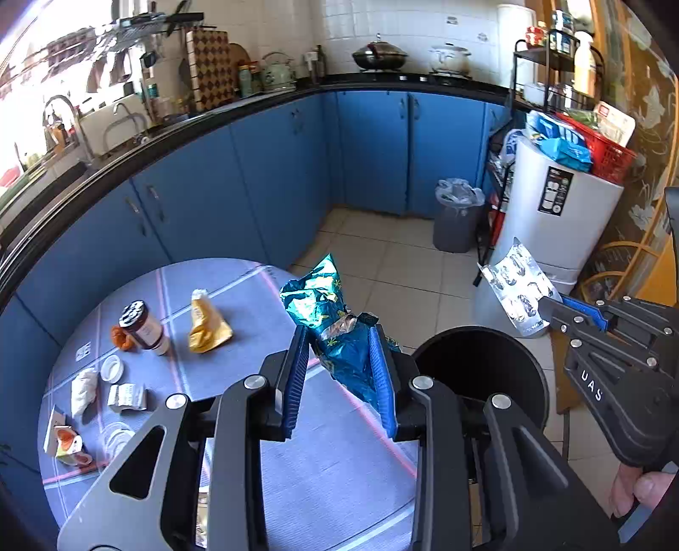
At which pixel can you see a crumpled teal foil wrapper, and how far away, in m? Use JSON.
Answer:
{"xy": [326, 305], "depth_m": 0.120}

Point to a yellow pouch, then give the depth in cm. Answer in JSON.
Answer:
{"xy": [208, 326], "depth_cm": 27.8}

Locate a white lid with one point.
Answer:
(111, 368)

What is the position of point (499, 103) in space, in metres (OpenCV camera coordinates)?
(0.750, -0.789, 0.851)

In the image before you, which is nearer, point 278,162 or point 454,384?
point 454,384

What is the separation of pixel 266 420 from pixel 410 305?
1032 mm

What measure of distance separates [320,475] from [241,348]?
0.160m

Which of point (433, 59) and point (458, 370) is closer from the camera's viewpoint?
point (458, 370)

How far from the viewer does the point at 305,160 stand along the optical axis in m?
1.132

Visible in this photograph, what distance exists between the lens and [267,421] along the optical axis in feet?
0.209

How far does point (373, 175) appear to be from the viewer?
136.1cm

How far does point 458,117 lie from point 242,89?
1.205 metres

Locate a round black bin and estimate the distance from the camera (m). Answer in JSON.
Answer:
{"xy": [487, 364], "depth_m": 0.361}

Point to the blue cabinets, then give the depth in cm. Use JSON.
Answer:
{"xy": [374, 156], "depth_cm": 128.0}

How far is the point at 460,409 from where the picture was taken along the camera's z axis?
2.44 inches

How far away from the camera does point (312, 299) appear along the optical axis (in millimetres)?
122

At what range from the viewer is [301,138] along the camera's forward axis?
105.6 centimetres

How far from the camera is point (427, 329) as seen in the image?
94.7cm

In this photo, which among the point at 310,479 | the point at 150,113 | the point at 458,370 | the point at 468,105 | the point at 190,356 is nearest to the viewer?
the point at 310,479

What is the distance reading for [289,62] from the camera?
1.139 metres

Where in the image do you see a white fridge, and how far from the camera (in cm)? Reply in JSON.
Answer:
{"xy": [556, 221], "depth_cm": 52.2}

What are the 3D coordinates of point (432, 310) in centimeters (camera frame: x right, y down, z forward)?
(38.3, 14.9, 101.2)

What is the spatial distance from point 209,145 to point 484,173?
1.216 metres
